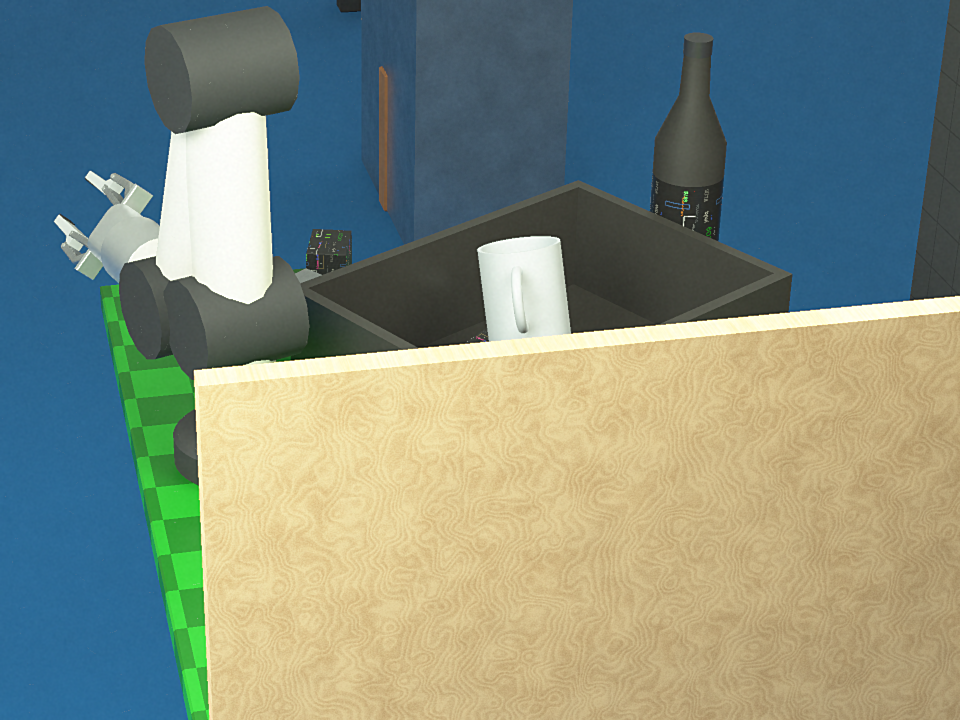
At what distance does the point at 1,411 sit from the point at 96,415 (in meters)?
0.162

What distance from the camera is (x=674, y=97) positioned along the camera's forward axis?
197.19 inches

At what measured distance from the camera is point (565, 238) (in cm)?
234.1

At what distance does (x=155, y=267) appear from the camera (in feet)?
6.507

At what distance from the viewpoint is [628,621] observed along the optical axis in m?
1.462

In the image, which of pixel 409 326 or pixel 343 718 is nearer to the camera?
pixel 343 718

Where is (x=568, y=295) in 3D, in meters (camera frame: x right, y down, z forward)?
(0.097, -0.070, 2.355)

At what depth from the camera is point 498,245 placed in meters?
2.126

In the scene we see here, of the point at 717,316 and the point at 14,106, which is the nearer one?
the point at 717,316

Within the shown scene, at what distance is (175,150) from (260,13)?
144mm

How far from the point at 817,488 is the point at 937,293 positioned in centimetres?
117.3

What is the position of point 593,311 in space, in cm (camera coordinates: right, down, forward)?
(12.2, -5.2, 232.3)

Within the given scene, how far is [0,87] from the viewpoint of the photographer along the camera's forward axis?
195.24 inches

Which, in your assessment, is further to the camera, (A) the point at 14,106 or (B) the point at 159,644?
(A) the point at 14,106

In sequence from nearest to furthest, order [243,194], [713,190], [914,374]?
1. [914,374]
2. [243,194]
3. [713,190]

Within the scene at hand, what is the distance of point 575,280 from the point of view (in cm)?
237.5

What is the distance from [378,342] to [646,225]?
388mm

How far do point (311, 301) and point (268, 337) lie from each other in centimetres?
14.4

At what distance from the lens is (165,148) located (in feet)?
15.329

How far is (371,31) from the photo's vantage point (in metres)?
4.386

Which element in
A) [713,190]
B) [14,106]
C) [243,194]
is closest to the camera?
[243,194]

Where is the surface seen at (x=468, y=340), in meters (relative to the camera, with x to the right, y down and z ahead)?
(-0.012, -0.020, 2.258)

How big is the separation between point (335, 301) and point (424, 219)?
2039 mm
